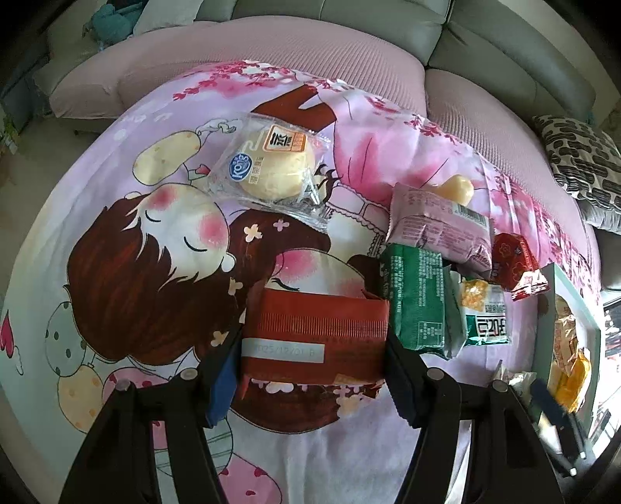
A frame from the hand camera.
Which one is deeper in the image, the pink snack packet located at 427,221 or the red packet located at 298,338?
pink snack packet

Tell me the distance from the viewpoint to the patterned cloth located at 134,271. Measure in centimeters. Number only.
13.4

Measure the width of the red packet located at 298,338 from the image. Measure in centimeters. Number only.
3.8

